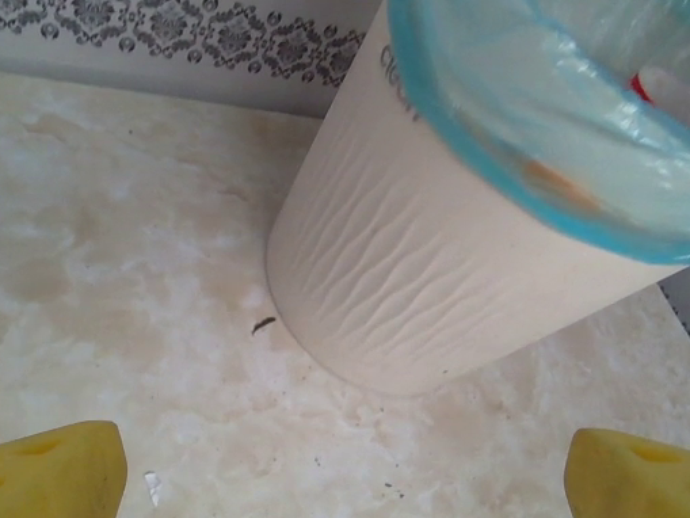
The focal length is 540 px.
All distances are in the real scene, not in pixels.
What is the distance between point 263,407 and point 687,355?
0.579m

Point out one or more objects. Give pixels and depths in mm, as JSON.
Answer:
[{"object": "tabletop", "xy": [82, 267], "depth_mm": 381}]

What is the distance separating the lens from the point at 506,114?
214mm

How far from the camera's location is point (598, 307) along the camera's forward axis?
31.1 cm

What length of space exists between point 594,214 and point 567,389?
0.374 m

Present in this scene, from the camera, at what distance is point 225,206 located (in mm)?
470

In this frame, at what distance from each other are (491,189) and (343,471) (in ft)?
0.809

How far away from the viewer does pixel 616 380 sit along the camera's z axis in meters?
0.588

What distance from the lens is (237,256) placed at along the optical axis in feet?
1.466

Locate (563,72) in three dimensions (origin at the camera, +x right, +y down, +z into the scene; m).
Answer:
(0.082, -0.070, 0.199)

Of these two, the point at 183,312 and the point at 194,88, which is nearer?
the point at 183,312

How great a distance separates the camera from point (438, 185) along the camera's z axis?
0.866ft

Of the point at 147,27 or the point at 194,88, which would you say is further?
the point at 194,88

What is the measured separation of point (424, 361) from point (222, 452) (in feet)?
0.497

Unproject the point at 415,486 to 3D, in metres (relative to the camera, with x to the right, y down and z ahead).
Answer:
(0.054, 0.174, 0.409)

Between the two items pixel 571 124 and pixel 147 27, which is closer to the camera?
pixel 571 124

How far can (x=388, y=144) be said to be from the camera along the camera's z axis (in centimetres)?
28.2

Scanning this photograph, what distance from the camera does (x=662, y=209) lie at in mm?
215
